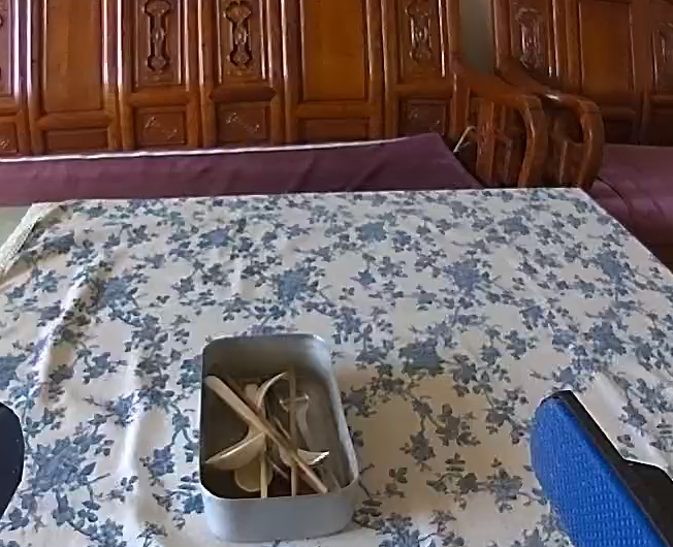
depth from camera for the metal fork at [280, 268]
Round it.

metal fork not found

